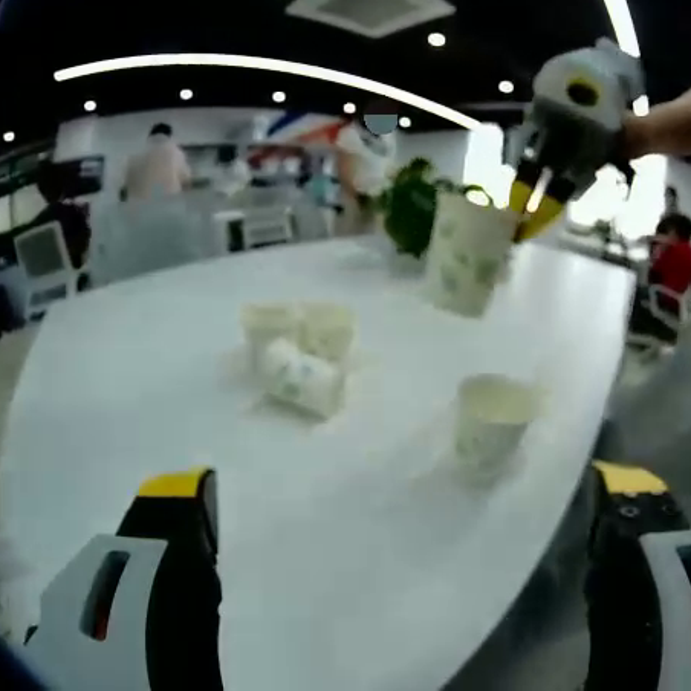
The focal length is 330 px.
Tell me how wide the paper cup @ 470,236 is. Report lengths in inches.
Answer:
About 2.2 inches across.
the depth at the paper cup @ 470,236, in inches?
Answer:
I'd estimate 8.6 inches.
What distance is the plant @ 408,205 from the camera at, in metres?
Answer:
0.813 metres.
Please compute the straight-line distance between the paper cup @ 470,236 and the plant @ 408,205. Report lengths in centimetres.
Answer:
Just about 65.2 centimetres.
